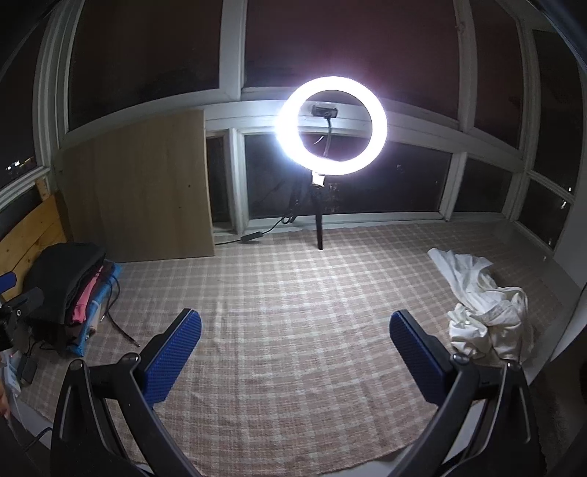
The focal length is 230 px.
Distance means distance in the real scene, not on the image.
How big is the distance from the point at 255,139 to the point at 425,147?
0.65 meters

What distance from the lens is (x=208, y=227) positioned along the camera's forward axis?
0.59 m

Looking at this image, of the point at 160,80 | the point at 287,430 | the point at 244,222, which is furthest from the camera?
the point at 244,222

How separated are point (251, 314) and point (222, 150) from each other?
1.545 feet

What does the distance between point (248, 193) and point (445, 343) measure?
0.70 meters

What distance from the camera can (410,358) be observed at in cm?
8.5

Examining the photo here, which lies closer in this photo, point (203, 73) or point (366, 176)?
point (203, 73)

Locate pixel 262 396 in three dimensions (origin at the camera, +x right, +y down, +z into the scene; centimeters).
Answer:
(-5.2, 24.7, 30.8)

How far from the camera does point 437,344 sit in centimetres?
7.5

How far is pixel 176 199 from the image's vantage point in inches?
21.20

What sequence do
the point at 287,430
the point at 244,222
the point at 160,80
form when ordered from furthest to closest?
the point at 244,222 → the point at 160,80 → the point at 287,430

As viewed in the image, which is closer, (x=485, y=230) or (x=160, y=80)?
(x=160, y=80)

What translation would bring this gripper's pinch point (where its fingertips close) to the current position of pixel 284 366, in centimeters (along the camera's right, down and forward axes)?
(-1.8, 17.8, 23.1)

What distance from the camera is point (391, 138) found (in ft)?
2.05

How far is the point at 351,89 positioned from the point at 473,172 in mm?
838

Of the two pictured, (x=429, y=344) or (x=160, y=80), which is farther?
(x=160, y=80)

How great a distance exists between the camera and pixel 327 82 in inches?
16.22

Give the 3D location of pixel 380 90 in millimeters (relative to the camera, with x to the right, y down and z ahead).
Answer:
(281, -506, 571)

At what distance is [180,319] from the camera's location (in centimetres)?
9.5

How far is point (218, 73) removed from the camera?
0.45 meters

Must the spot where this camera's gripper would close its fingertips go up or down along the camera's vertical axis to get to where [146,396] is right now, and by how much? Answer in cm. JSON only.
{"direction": "down", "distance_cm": 1.9}

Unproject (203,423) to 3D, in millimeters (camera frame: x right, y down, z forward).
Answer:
(-144, 282, 252)

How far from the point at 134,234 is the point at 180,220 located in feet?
0.54

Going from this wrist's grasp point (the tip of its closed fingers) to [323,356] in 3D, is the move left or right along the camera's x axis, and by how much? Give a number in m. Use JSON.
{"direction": "right", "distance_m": 0.053}

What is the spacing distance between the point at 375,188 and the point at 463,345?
0.61 metres

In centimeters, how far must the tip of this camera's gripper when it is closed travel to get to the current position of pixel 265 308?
36.5

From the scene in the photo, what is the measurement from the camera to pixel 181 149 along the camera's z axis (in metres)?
0.49
